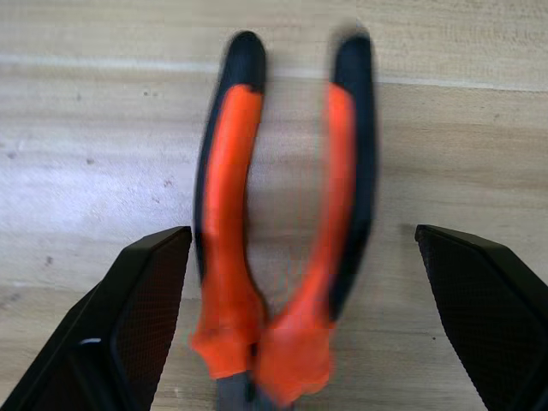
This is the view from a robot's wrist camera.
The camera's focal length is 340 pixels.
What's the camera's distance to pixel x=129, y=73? 11.7 cm
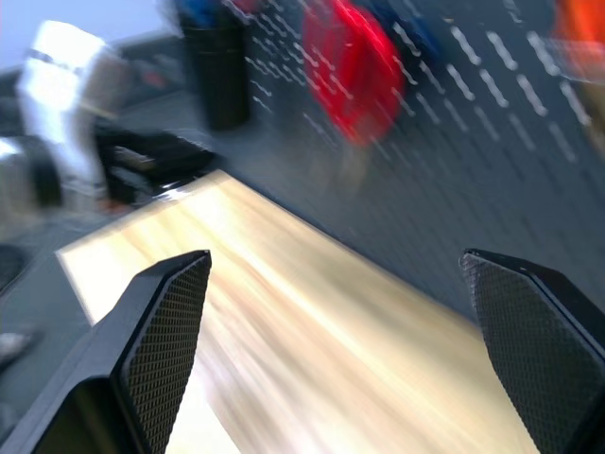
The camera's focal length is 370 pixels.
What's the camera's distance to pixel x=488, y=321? 9.2 cm
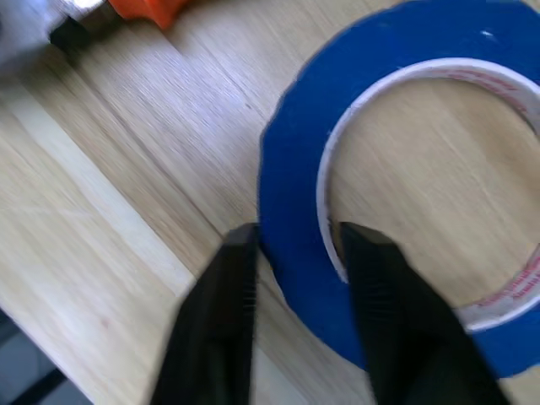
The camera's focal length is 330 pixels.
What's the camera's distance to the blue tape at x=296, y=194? 10.0 cm
